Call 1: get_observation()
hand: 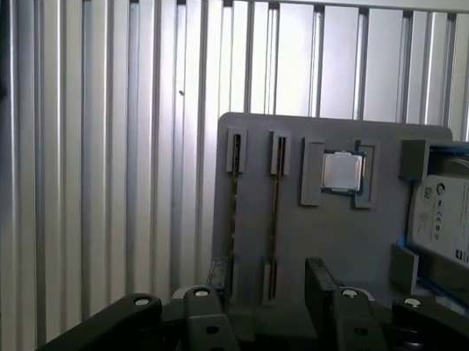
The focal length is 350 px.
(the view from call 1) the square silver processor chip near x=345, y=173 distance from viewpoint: 290 millimeters.
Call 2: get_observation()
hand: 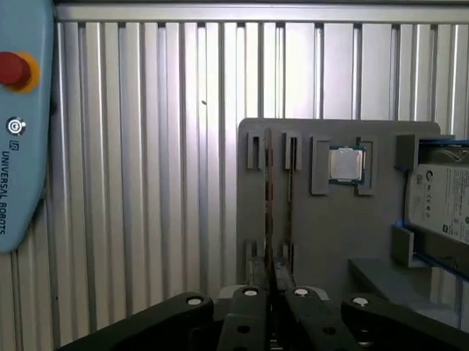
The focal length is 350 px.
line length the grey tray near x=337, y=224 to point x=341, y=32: 195 millimeters.
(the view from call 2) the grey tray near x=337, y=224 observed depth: 352 millimeters.
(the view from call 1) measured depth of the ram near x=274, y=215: 299 millimeters.
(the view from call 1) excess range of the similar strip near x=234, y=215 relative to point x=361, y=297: 189 millimeters.
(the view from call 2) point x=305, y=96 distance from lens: 350 millimeters.
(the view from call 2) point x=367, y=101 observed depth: 350 millimeters.
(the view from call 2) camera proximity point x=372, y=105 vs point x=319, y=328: Point x=319, y=328.
